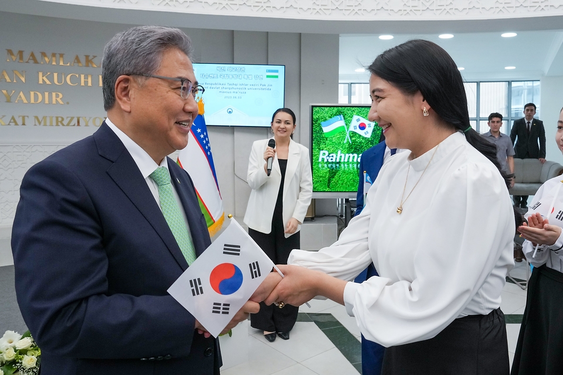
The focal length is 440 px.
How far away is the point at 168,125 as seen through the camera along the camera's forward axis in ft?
4.24

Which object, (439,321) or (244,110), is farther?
(244,110)

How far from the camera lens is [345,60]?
40.8 ft

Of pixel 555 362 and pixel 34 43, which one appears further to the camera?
pixel 34 43

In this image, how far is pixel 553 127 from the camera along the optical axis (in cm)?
1371

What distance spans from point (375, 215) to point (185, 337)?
80 centimetres

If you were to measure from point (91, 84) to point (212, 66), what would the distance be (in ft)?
5.69

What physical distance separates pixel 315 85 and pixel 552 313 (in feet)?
17.6

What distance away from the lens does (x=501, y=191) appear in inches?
48.5

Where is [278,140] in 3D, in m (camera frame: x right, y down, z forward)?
(-0.02, -0.43, 4.08)

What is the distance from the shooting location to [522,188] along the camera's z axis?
9.06m

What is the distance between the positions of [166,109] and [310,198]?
108 inches

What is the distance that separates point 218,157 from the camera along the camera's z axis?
6.95m

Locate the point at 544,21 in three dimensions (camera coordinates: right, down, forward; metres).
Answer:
(3.37, -2.12, 5.69)

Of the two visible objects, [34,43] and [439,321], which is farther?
[34,43]

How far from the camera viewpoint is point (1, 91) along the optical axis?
5742 millimetres

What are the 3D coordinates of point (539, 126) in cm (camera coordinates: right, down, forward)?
(571, -134, 983)

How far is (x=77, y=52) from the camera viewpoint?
618cm

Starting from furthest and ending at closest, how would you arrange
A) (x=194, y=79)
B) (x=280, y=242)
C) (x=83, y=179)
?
(x=280, y=242) > (x=194, y=79) > (x=83, y=179)

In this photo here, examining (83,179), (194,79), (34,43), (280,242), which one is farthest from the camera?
(34,43)

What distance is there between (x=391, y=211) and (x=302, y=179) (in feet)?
8.42

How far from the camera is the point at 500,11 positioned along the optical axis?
5520 millimetres

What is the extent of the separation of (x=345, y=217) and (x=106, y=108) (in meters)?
5.72
